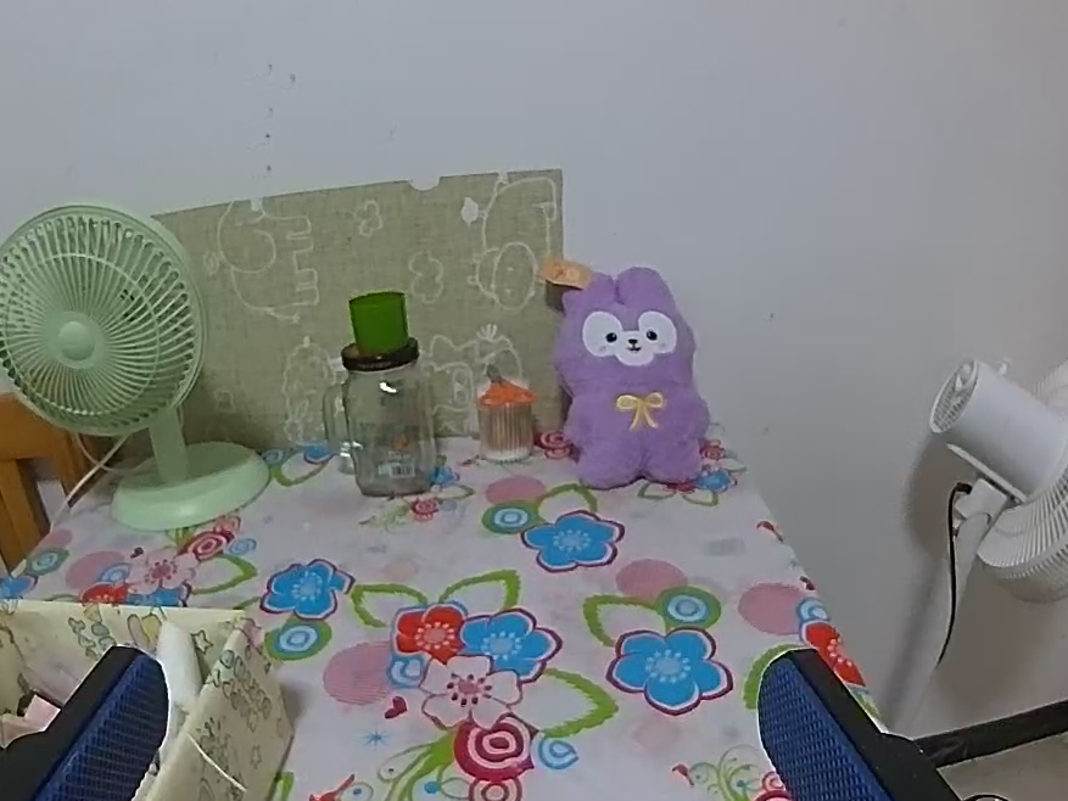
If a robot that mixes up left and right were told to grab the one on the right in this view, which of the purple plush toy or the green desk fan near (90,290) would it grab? The green desk fan
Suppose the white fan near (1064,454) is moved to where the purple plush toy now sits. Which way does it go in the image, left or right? Left
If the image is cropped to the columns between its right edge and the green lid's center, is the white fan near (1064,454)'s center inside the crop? Yes
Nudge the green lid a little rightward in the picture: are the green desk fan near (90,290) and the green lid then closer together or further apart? Further apart
